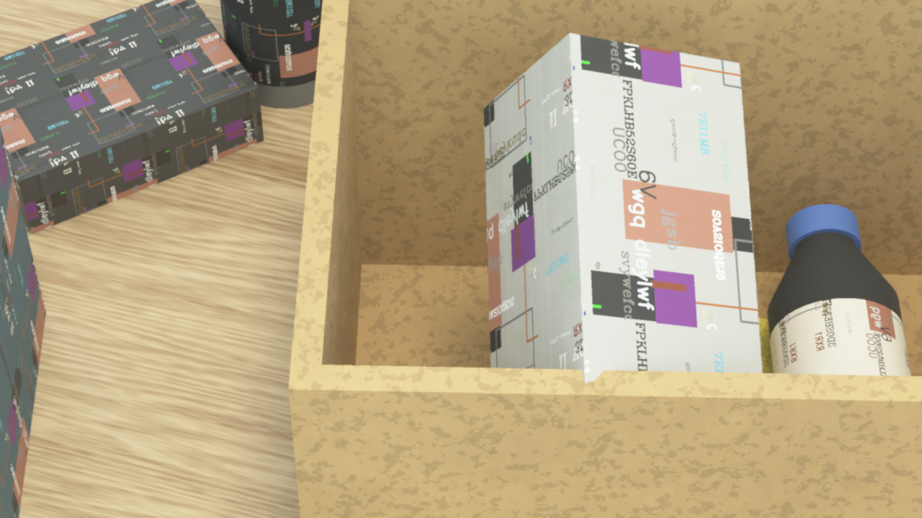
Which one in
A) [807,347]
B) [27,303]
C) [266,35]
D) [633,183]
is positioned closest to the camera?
[633,183]

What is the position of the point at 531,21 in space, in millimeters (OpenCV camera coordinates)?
(27, -92, 731)

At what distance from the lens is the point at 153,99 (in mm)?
861

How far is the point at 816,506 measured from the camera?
643 millimetres

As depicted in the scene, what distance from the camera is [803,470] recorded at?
626 mm

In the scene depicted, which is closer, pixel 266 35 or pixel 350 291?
pixel 350 291

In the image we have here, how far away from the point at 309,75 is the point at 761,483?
35.6 centimetres

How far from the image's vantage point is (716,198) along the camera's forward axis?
0.64m

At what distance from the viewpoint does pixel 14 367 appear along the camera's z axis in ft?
2.48

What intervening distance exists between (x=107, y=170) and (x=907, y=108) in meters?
0.35

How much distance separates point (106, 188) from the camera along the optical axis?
2.826ft

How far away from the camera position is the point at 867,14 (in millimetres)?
725

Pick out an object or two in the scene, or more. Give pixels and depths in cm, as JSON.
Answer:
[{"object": "box", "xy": [620, 214], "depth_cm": 62.2}]

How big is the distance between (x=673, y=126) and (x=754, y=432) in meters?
0.11

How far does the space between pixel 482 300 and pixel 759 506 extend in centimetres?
22.1

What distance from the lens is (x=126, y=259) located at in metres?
0.85

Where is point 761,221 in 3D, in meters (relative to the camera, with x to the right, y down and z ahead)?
(0.130, -0.016, 0.819)

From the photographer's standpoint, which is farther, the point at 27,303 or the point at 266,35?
the point at 266,35
